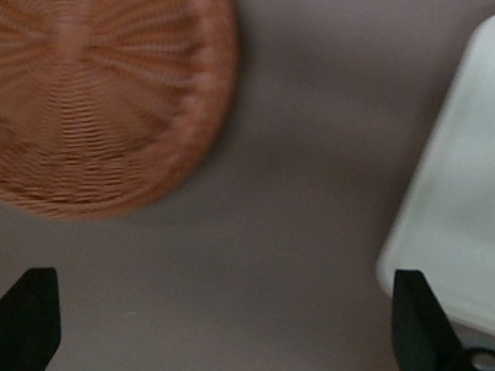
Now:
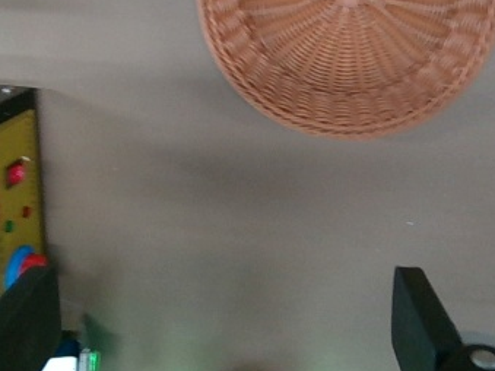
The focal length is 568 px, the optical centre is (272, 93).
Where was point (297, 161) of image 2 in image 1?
[11, 219]
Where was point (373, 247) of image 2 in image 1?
[87, 331]
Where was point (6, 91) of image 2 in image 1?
out of view
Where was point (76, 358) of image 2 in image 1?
out of view
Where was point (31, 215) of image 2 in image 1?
out of view
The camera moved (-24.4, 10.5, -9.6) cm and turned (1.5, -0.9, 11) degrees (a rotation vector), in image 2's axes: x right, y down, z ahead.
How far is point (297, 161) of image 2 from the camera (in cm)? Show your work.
In image 1: (11, 219)
Lens distortion: small
Without the rotation = (11, 219) rotated by (-1.5, 0.9, -11) degrees = (50, 281)
Parallax in x = 50 − 297 = -247 px
Pixels from centre = 50 − 272 = -222 px
Depth = (focal length × move right − pixels from centre × move ahead) ÷ parallax = (568 × (-24.4) − (-222) × (-9.6)) ÷ (-247) = (-13859.2 − 2131.2) ÷ (-247) = -15990.4 ÷ (-247) = 64.7 cm
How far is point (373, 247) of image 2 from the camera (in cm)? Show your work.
In image 1: (87, 331)
Lens distortion: small
Without the rotation = (87, 331) rotated by (-1.5, 0.9, -11) degrees = (145, 378)
Parallax in x = 145 − 373 = -228 px
Pixels from centre = 145 − 272 = -127 px
Depth = (focal length × move right − pixels from centre × move ahead) ÷ parallax = (568 × (-24.4) − (-127) × (-9.6)) ÷ (-228) = (-13859.2 − 1219.2) ÷ (-228) = -15078.4 ÷ (-228) = 66.1 cm
